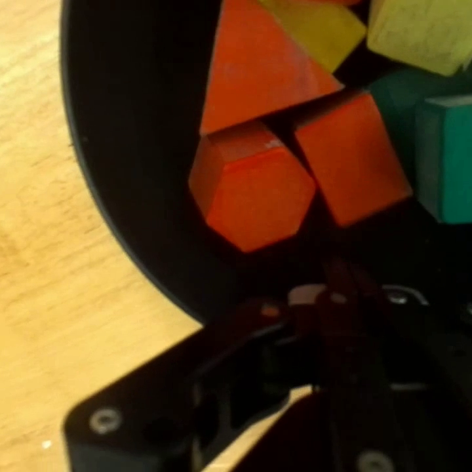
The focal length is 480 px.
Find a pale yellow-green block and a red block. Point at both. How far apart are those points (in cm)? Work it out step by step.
Pale yellow-green block: at (430, 33), depth ≈ 13.7 cm
Red block: at (252, 185), depth ≈ 14.9 cm
Gap across the image ≈ 6.6 cm
Depth gap = 14.9 - 13.7 = 1.2 cm
Total distance = √(gap across the image² + depth gap²) = √(6.6² + 1.2²) = 6.7 cm
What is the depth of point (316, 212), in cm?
17.7
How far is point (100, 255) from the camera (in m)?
0.21
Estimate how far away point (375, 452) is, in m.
0.07
